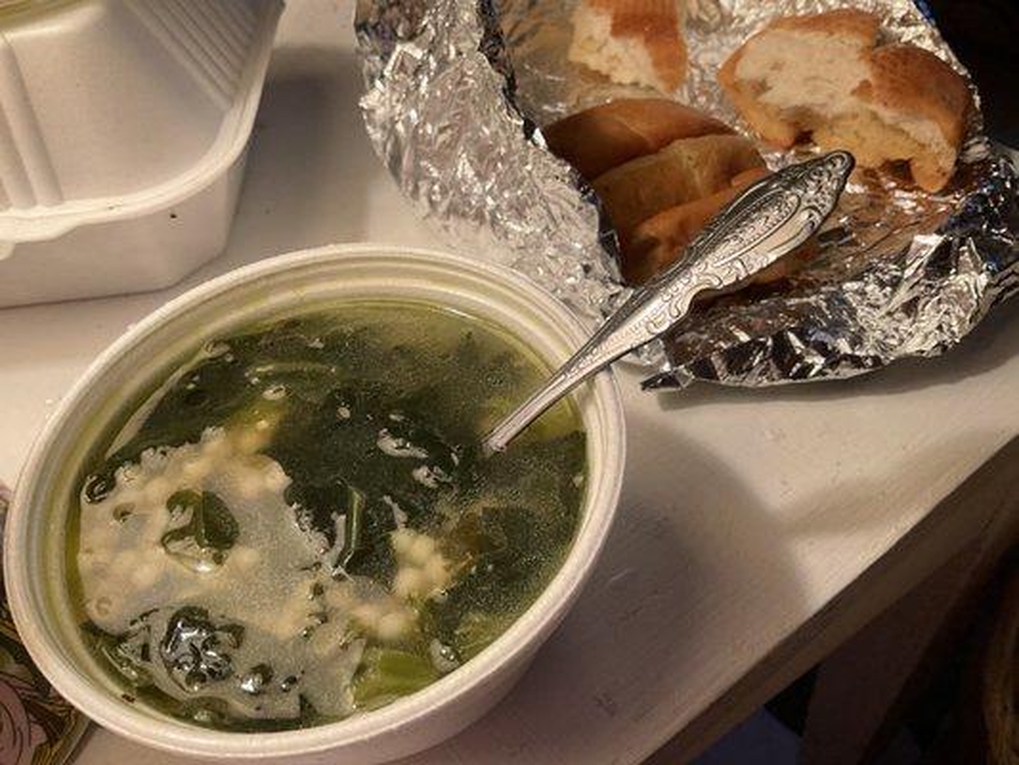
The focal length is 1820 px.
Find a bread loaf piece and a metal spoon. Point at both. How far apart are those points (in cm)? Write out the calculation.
Bread loaf piece: at (851, 94), depth ≈ 49.2 cm
Metal spoon: at (700, 270), depth ≈ 38.9 cm
Offset across the image ≈ 7.5 cm
Depth offset = 49.2 − 38.9 = 10.3 cm
Straight-line distance = √(offset across the image² + depth offset²) = √(7.5² + 10.3²) = 12.7 cm
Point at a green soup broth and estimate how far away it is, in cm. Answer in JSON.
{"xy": [320, 517], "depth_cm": 36.4}
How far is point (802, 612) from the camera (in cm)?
40.2
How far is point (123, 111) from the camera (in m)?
0.43
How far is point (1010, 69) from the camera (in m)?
0.55
